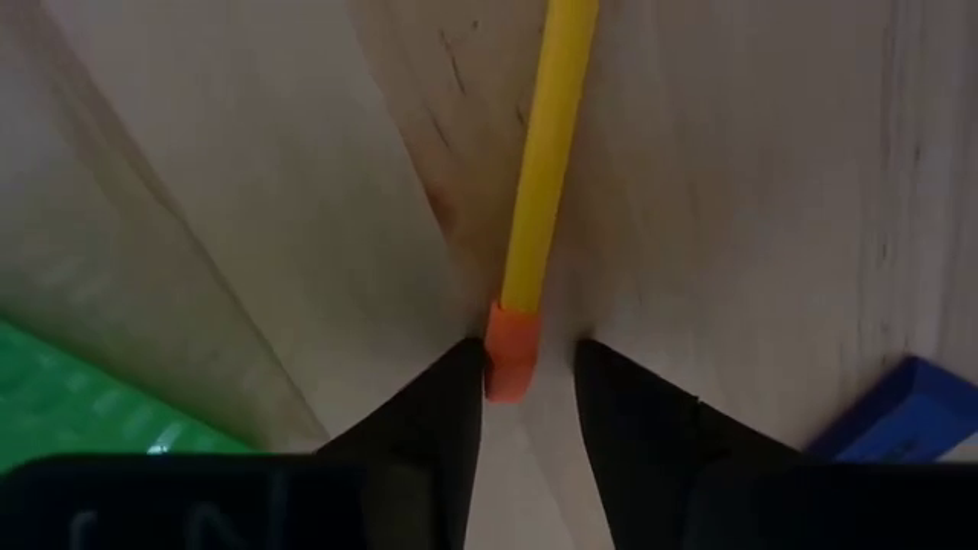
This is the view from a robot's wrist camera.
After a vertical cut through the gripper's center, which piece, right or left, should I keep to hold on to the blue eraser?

right

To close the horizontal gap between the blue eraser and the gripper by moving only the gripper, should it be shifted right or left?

right

